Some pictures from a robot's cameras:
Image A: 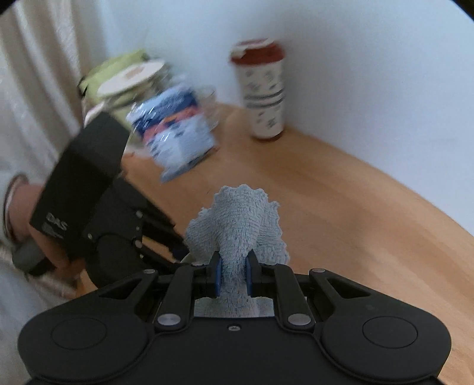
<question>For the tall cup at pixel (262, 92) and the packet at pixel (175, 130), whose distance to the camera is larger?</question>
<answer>packet</answer>
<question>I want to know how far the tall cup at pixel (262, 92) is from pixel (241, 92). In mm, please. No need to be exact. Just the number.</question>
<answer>39</answer>
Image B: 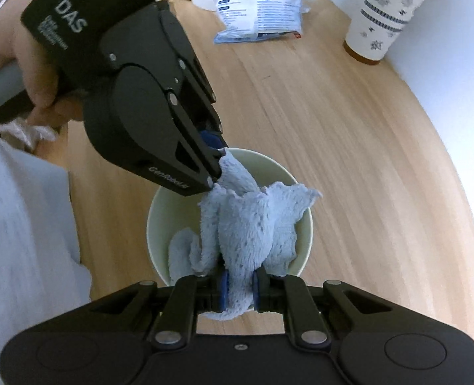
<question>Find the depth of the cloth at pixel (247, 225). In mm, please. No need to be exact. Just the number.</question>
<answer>112</answer>
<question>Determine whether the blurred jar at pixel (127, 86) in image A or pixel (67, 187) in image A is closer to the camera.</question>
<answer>pixel (67, 187) in image A</answer>
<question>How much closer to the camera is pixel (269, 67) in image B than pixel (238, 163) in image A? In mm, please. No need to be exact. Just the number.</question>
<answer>101</answer>
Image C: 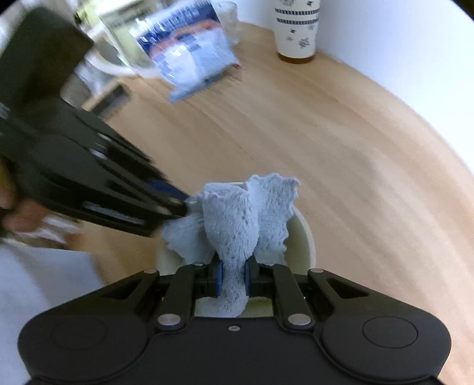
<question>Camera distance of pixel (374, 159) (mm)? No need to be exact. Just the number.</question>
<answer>221</answer>
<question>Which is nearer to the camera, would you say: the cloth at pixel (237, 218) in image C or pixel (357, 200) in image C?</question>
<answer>cloth at pixel (237, 218) in image C</answer>
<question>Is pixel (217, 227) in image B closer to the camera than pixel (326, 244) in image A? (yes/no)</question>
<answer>yes</answer>
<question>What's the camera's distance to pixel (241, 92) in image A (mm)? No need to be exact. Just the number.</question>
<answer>345</answer>
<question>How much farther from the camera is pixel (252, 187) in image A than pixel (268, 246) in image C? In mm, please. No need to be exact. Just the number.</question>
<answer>224</answer>
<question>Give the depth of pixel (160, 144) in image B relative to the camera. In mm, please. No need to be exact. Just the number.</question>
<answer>87</answer>
